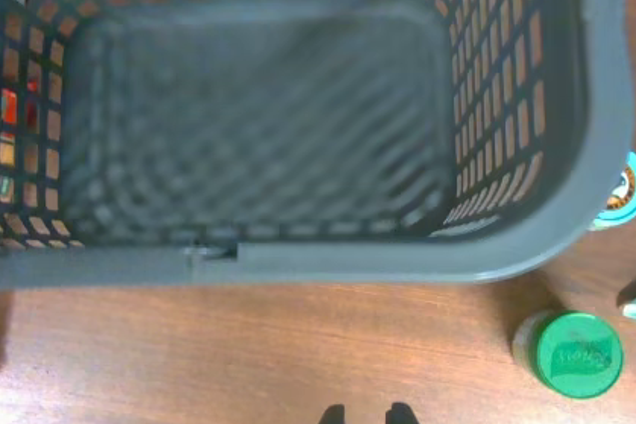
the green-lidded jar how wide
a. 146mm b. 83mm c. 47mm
b

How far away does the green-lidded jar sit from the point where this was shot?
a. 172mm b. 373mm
b

